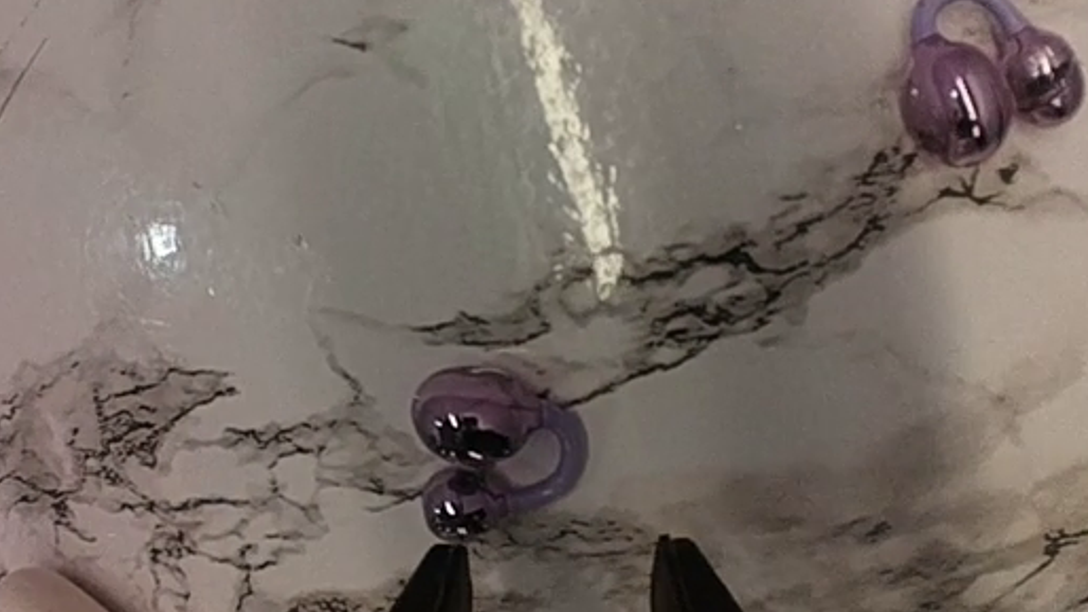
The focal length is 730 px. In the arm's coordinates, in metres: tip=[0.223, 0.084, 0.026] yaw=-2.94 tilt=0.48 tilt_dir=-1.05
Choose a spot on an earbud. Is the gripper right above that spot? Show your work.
Earbud: pixel (477, 414)
Spot straight below the gripper: (581, 520)
Gap right in the image ≈ -0.014 m
Gap up in the image ≈ 0.021 m
Image right, in the arm's axes = (cos(yaw), sin(yaw)) = (cos(-2.94), sin(-2.94)) = (-0.980, -0.200)
Image up, in the arm's axes = (-sin(yaw), cos(yaw)) = (0.200, -0.980)
Move = gap right · image right + gap up · image up = -0.014 · (-0.980, -0.200) + 0.021 · (0.200, -0.980) = (0.018, -0.018) m
Goal = tip + move = (0.223, 0.084) + (0.018, -0.018) = (0.241, 0.066) m
Distance to move = √(0.018² + (-0.018)²) = 0.025 m
Lined up (within 0.02 m)? 0.025 ≥ 0.02, so no
